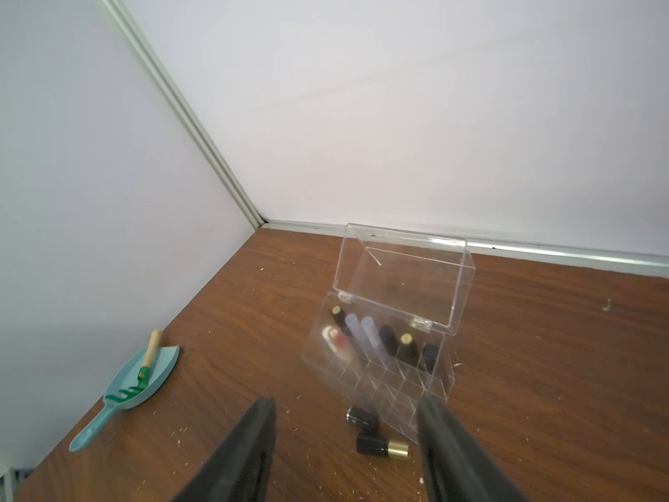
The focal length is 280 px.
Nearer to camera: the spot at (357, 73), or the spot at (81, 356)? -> the spot at (357, 73)
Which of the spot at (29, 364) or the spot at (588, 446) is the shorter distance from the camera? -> the spot at (588, 446)
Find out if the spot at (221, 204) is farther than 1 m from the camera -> no
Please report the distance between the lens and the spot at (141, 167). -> 0.650 m
